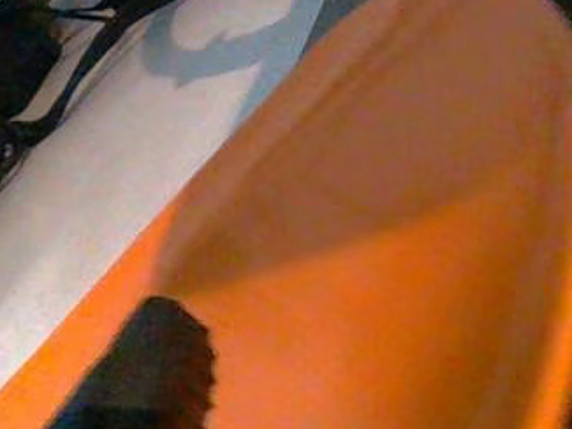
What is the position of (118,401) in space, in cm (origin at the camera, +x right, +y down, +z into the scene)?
(-1.7, 1.9, 7.2)

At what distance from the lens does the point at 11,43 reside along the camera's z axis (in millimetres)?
669

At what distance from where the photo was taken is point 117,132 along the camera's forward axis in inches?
17.42

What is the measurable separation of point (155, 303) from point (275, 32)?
0.969ft

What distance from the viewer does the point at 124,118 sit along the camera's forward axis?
452 millimetres

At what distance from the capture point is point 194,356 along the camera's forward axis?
0.09 metres

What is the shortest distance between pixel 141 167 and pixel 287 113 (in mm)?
183

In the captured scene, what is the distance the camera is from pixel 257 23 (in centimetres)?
39.5

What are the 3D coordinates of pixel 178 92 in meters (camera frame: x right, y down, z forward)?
(-0.061, -0.069, 0.410)

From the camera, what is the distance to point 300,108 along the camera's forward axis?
0.20 meters

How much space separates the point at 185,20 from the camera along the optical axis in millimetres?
496

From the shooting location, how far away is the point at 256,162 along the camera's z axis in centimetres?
20.7

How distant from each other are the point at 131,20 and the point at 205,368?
1.680 feet

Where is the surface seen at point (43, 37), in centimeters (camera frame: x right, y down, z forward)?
(-23.2, -16.7, 69.1)

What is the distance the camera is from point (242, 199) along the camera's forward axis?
0.20m

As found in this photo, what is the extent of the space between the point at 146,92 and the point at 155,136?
0.07 meters
